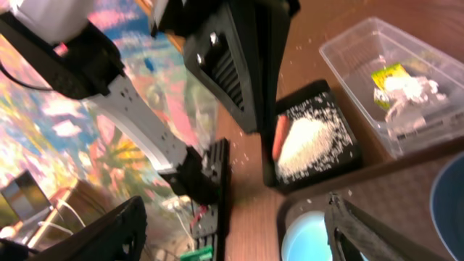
The blue plate at pixel column 446, row 198, left of the hand or right of it?
right
What forward advance puts the fingertips level with the blue plate at pixel column 446, row 198 in centimeters?
around 14.8 centimeters
